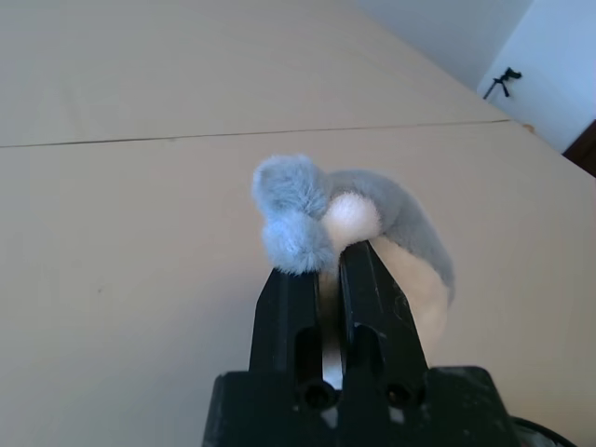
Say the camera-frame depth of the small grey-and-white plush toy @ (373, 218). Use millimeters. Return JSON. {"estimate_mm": 108}
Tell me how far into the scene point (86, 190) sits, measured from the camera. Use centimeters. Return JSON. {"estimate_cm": 24.6}
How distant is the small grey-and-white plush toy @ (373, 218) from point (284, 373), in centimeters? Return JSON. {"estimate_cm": 5.7}
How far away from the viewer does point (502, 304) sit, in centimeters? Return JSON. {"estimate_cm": 30.3}
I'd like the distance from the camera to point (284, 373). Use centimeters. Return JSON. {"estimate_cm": 6.6}
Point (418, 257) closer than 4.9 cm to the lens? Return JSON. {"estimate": false}
